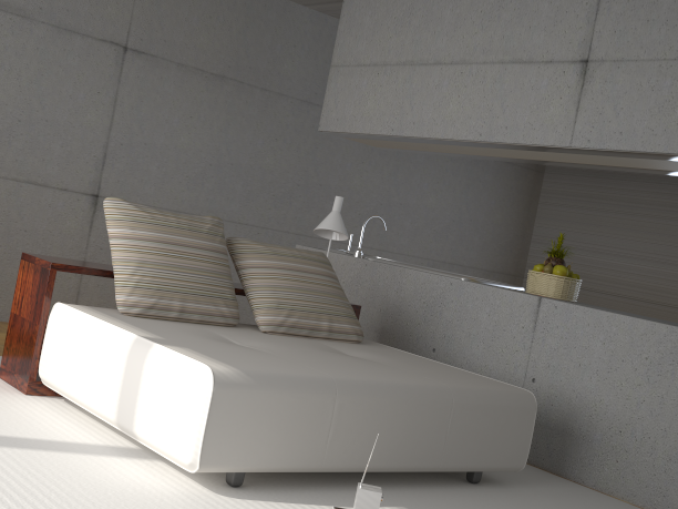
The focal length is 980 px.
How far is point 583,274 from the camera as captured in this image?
10841 millimetres

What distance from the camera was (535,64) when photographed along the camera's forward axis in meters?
6.45

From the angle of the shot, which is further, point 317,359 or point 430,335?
point 430,335

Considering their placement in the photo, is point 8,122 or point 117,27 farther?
point 117,27

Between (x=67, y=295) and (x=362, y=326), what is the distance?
2410mm

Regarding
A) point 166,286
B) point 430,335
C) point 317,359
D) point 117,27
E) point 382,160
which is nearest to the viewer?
point 317,359

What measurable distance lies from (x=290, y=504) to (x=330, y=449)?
1.19 ft

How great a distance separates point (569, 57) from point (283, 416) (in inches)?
130

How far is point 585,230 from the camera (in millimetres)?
10895

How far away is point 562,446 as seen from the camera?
5924mm

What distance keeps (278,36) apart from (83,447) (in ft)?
17.3

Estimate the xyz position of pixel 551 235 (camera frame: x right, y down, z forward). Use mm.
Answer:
(2394, -215, 11222)

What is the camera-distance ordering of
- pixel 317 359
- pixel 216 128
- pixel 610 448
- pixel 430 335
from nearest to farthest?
pixel 317 359 → pixel 610 448 → pixel 430 335 → pixel 216 128

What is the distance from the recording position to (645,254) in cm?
1032

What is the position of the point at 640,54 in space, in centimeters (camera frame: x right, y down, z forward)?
(178, -118, 588)

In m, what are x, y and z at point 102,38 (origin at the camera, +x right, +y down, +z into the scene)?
(-1.88, -1.72, 7.66)

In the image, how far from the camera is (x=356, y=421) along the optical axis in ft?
14.7

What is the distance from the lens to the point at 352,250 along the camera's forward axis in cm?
968

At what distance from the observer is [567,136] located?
20.3 feet

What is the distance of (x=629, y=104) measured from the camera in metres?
5.89

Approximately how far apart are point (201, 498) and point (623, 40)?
12.5ft

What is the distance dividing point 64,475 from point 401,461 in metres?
1.63

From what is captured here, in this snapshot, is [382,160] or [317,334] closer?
[317,334]
